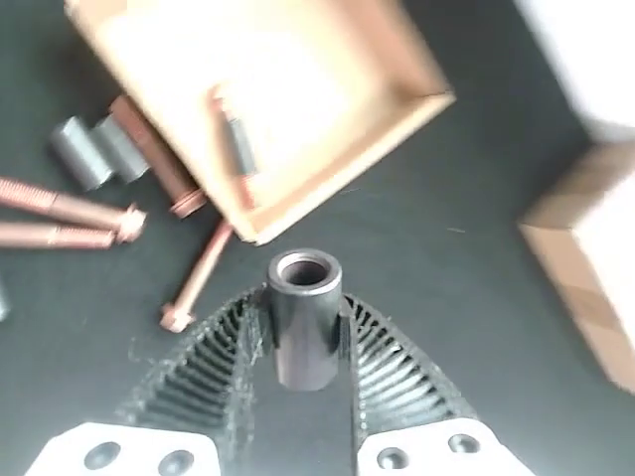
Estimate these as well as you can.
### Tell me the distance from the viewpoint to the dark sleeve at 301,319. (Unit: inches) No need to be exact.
5 inches

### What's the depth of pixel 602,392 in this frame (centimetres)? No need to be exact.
43 centimetres

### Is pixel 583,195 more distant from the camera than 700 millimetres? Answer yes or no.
no

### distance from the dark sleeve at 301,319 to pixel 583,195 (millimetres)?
327 millimetres

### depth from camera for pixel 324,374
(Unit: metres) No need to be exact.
0.13 metres

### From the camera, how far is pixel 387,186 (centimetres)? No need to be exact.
33 centimetres

